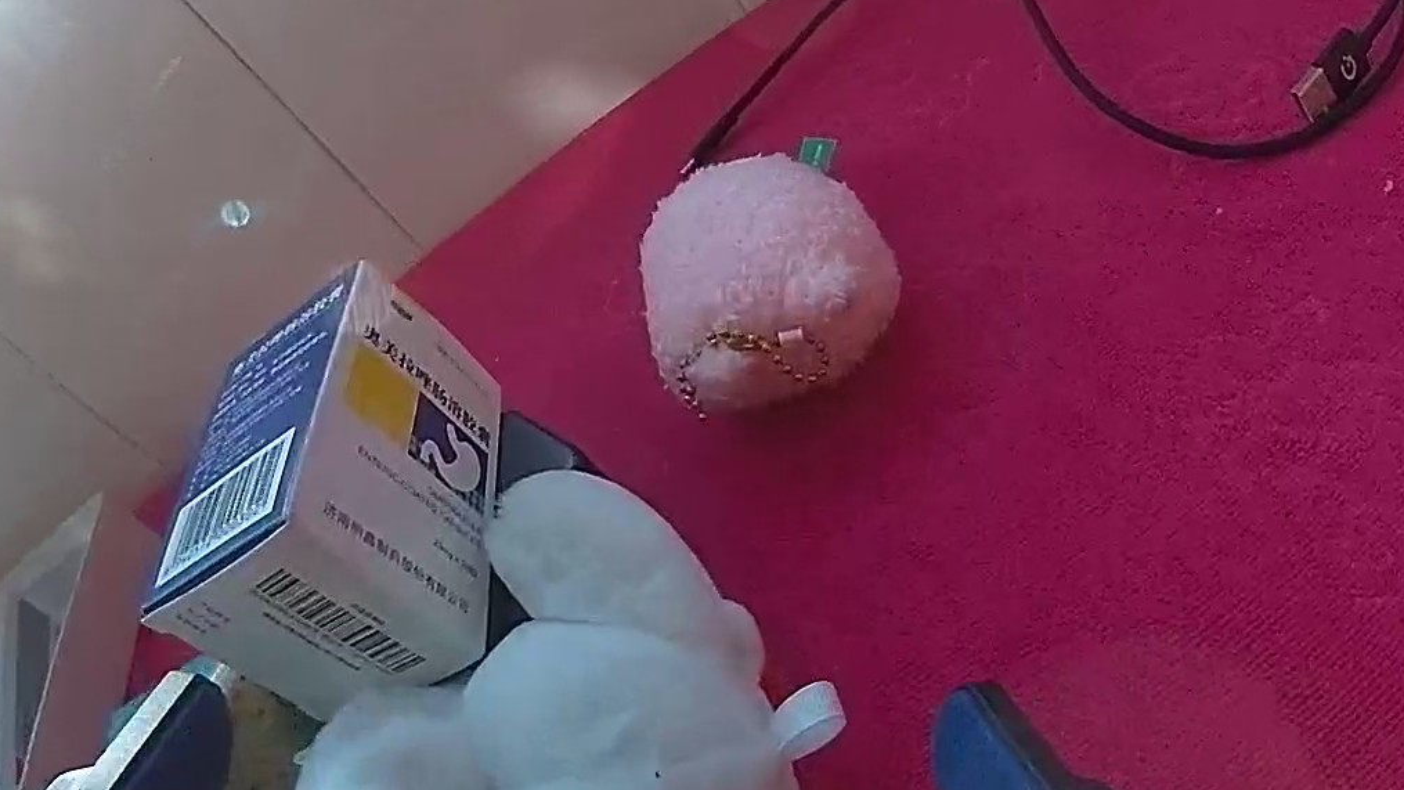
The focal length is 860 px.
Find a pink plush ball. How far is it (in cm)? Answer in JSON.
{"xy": [768, 288], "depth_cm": 17.8}
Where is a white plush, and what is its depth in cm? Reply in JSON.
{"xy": [591, 785], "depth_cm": 12.7}
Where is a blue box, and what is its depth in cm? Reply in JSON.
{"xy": [327, 482], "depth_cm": 14.4}
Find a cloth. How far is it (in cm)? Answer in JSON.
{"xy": [1281, 522], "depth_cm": 11.4}
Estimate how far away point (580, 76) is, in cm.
37.0
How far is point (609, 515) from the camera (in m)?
0.154
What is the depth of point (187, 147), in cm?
34.9
